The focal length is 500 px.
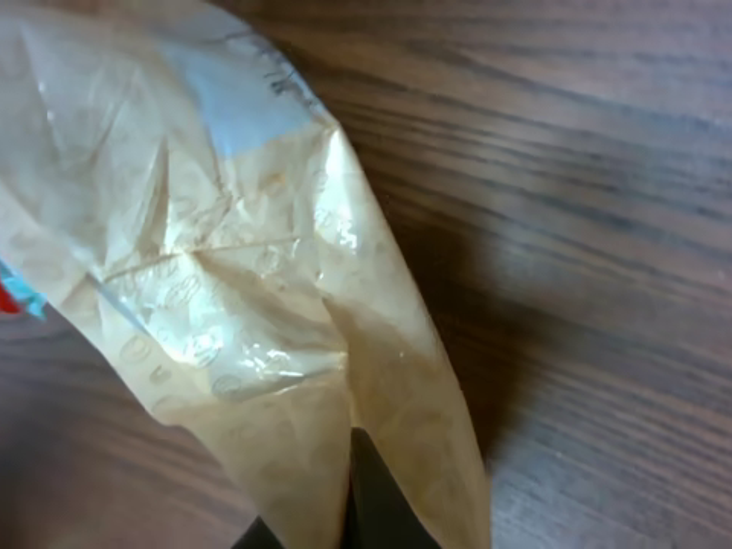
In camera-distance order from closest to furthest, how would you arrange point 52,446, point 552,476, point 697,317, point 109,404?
point 697,317
point 552,476
point 109,404
point 52,446

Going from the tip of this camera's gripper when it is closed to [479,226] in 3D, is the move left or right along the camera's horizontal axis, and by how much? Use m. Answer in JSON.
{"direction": "right", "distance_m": 0.043}

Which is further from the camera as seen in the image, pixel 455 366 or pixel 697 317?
pixel 455 366

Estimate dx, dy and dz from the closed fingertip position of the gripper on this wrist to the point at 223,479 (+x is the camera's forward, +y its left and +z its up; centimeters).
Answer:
(13.1, 6.0, -6.1)

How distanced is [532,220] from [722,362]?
0.066 m

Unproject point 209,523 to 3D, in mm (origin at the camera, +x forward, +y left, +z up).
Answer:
(232, 75, -120)

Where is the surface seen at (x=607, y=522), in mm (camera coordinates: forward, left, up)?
(163, -78, -80)

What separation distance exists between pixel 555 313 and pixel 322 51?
0.123m

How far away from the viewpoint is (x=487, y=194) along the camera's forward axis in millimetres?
164

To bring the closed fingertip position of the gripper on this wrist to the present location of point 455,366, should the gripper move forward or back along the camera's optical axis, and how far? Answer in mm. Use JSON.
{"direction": "forward", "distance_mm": 81}

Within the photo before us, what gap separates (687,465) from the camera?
152 millimetres

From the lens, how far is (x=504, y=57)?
0.515 feet

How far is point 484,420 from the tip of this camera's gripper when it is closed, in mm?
94

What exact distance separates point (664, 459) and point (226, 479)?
17.5 centimetres

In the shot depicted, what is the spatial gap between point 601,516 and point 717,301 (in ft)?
0.251

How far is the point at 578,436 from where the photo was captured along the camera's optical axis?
0.535 feet

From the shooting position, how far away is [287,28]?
0.184m

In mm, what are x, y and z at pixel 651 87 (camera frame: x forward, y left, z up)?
(143, -80, 53)

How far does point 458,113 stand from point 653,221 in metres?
0.067

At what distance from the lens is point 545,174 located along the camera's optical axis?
0.515 ft

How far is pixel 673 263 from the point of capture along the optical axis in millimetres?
147

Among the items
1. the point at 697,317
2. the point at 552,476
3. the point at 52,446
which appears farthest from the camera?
the point at 52,446

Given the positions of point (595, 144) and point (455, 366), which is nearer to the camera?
point (595, 144)

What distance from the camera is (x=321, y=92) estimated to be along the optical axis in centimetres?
18.2

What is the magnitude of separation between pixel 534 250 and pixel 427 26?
3.22 inches

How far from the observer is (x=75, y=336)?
0.835 feet

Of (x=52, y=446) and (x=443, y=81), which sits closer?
(x=443, y=81)
